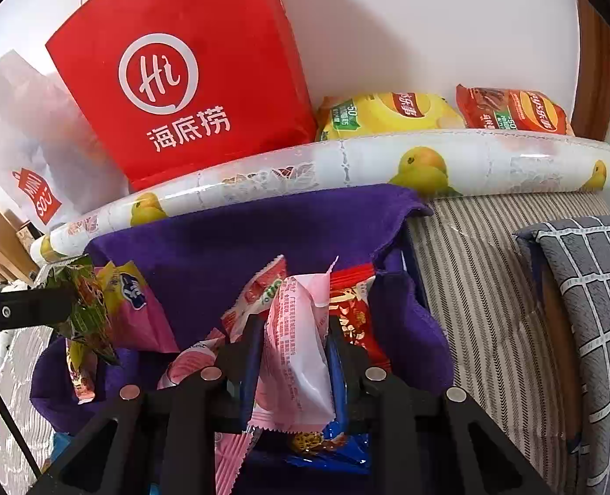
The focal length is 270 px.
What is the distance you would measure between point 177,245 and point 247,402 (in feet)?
0.645

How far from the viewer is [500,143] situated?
17.3 centimetres

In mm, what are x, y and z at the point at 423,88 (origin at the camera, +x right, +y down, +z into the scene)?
(156, -207, 281)

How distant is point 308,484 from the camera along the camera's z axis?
9.9 cm

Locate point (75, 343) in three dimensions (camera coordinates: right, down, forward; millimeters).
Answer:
(-164, 68, 132)

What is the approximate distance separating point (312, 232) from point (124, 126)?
0.225 metres

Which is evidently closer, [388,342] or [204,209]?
[388,342]

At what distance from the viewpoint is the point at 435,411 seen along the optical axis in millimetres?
62

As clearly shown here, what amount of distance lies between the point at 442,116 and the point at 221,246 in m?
0.262

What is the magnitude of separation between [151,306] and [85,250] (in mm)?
150

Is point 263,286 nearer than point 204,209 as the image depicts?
Yes

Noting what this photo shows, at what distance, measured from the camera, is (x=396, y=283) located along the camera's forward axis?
0.498 feet

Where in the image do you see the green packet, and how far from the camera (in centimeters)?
(82,306), 11.1 centimeters

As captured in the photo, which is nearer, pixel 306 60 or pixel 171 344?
pixel 171 344

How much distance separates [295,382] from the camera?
0.286 ft

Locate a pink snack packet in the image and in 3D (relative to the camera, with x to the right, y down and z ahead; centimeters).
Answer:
(300, 363), at (-0.1, 4.0, 8.7)

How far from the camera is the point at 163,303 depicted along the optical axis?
205 millimetres

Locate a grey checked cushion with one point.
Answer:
[594,306]

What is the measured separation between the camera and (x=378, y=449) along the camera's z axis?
0.049 meters

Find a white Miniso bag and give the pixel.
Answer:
(29,140)

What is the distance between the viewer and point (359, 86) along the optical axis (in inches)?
11.44
